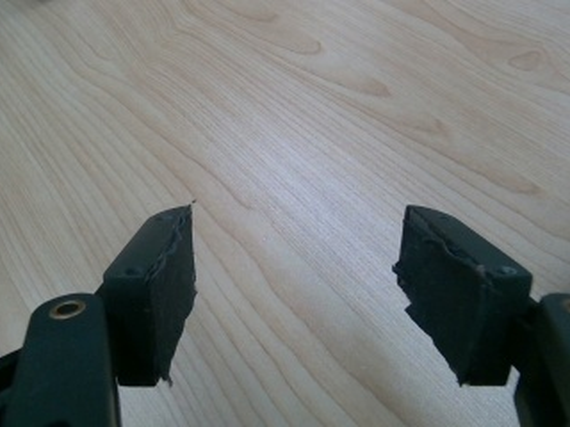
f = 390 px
Question: Which is the closer of the two, the point at [63, 137] or the point at [186, 381]?
Answer: The point at [186, 381].

Question: So how far away from us is the point at [132, 216] in this picture? (in centimeters)
Answer: Around 20.1 centimetres.

Question: Guess how far the point at [116, 306] is from the lens. (in centimeters)
Answer: Around 6.8 centimetres.

Question: What depth would a depth sensor at the camera report for the point at [150, 70]? (in centimeters)
Answer: Around 24.3 centimetres.

